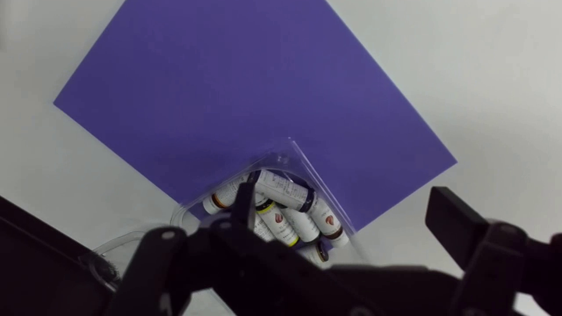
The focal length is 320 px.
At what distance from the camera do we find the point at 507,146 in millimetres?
320

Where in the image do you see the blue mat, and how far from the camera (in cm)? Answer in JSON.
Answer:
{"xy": [263, 78], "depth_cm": 30.1}

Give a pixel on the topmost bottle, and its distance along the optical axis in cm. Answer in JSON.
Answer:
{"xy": [282, 188], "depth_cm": 30.1}

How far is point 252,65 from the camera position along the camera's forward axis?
0.297m

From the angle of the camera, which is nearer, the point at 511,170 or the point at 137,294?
the point at 137,294

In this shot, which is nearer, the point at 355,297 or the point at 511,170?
the point at 355,297

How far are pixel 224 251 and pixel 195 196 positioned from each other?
0.273 m

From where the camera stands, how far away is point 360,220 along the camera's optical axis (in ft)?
1.207

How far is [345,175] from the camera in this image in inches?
13.50

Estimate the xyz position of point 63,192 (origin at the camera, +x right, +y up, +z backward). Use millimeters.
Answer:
(-254, -39, -373)

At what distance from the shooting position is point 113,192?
1.211 ft

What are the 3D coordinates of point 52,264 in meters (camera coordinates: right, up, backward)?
(-0.278, -0.127, -0.390)

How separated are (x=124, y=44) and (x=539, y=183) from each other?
0.434 metres

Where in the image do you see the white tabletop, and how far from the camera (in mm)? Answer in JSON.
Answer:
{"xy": [495, 87], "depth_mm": 295}

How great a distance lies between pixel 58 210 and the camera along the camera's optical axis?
0.385m

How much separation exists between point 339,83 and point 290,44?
5.7 centimetres

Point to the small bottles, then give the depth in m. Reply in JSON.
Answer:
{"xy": [279, 223], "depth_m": 0.346}

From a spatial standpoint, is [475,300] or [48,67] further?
[48,67]

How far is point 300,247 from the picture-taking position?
14.86 inches

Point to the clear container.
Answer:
(282, 159)

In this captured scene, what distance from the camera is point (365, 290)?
0.086m

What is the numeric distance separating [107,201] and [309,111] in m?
0.256
